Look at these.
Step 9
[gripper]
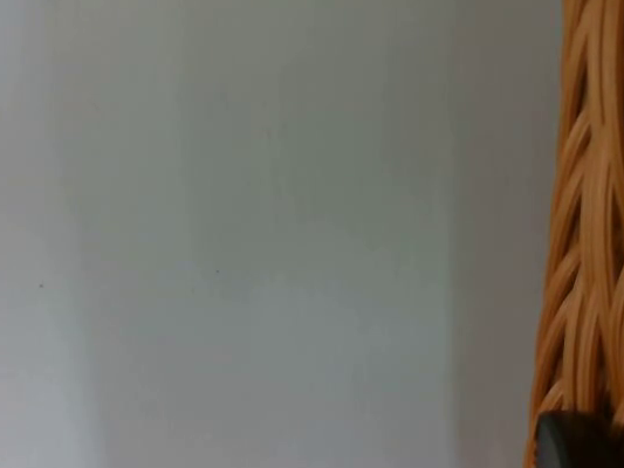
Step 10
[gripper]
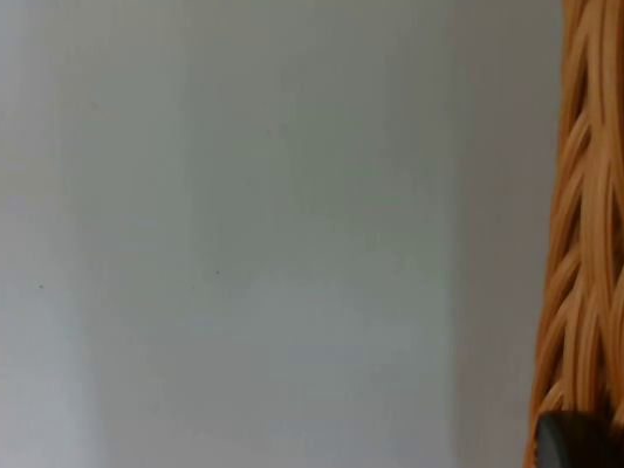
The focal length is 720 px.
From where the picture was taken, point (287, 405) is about 8.9 in away.
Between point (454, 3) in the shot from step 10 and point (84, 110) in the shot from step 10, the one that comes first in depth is point (84, 110) in the shot from step 10.
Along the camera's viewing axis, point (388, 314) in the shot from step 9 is 9.3 in out.
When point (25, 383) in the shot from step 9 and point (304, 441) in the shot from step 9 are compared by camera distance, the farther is point (304, 441) in the shot from step 9.
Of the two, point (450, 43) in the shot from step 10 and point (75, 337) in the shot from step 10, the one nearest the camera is point (75, 337) in the shot from step 10.
